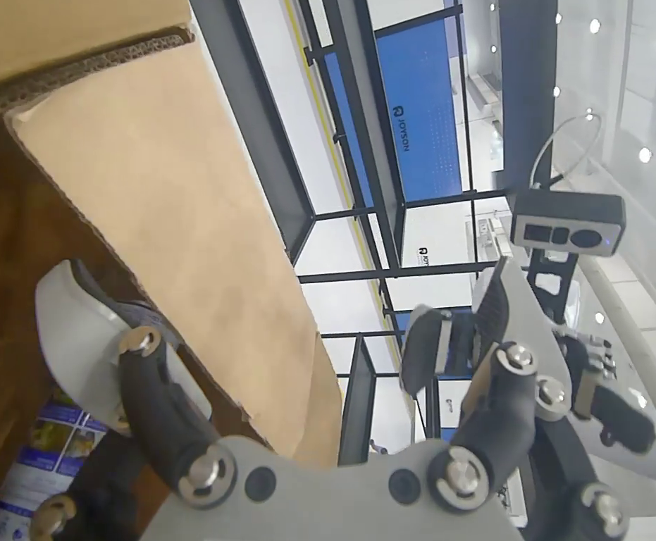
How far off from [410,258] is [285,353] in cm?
329.1

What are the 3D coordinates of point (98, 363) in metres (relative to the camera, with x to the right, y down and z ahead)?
(-0.053, 0.022, 0.079)

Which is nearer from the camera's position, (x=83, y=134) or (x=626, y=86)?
(x=83, y=134)

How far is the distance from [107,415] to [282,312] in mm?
154

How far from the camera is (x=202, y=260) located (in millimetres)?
147

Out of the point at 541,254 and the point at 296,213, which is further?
the point at 296,213

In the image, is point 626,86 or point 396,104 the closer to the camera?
point 396,104

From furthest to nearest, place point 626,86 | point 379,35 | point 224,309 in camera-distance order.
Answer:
1. point 626,86
2. point 379,35
3. point 224,309

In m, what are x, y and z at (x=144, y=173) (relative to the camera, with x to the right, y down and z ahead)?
(-0.066, -0.035, 0.118)

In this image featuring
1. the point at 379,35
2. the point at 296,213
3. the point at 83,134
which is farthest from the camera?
the point at 379,35

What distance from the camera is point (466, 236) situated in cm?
316.6

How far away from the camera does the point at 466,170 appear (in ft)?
9.710

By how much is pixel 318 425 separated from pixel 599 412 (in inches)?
7.71

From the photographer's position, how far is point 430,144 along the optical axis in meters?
2.739

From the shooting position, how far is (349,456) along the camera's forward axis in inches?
54.81

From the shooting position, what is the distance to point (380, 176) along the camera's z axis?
0.740 m

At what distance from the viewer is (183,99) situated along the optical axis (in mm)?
146

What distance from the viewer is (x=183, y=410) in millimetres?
70

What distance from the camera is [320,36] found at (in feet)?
7.891

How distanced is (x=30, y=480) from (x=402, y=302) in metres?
3.673

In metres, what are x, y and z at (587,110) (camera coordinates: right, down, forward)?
(3.786, -2.324, 4.533)

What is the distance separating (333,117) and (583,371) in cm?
292.8

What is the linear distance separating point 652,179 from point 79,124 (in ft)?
19.761
